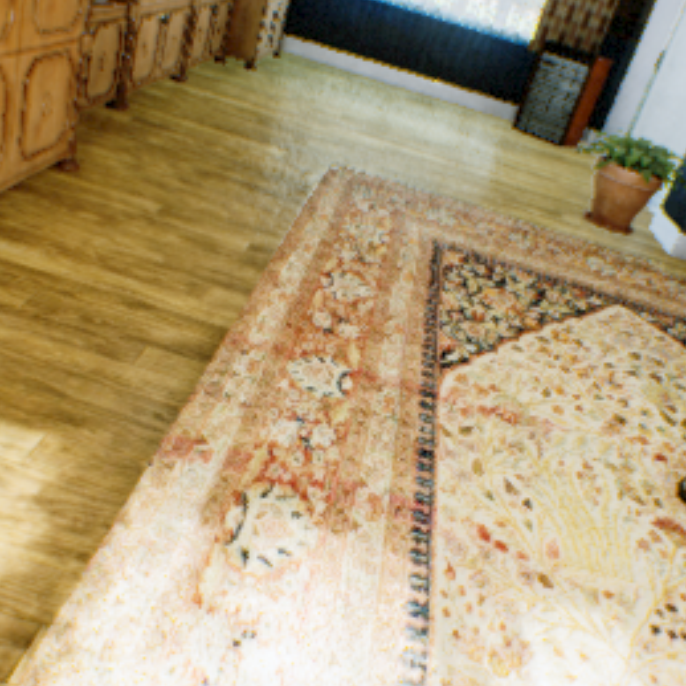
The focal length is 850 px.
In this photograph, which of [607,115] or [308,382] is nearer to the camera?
[308,382]

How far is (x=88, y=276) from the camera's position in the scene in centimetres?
309

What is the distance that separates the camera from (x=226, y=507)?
2.05m

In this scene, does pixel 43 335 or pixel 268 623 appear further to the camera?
pixel 43 335

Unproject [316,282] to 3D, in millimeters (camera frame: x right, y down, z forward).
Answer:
(-115, -244, 3573)

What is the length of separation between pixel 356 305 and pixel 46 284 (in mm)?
1201

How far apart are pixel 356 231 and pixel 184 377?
1.94 metres

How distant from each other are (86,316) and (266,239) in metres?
1.32

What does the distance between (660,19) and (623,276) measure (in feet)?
16.2

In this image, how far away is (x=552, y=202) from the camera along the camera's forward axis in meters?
6.44

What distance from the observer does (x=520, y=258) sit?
4766 mm

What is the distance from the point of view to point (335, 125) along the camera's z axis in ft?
22.2

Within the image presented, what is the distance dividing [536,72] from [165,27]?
4437 mm

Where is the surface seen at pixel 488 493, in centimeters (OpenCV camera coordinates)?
(42, 44, 244)

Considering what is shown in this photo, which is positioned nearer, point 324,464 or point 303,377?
point 324,464

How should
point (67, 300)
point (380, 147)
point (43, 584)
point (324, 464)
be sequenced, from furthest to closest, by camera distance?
point (380, 147)
point (67, 300)
point (324, 464)
point (43, 584)

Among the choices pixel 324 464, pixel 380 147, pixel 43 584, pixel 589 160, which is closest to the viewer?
pixel 43 584

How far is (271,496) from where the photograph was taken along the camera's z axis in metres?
2.14

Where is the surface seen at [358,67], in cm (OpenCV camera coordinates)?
(16, -302, 963)

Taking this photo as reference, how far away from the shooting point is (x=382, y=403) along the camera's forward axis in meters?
2.75

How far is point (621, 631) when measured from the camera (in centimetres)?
204

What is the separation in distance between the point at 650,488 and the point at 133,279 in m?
1.96

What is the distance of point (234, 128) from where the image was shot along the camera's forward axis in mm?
5757
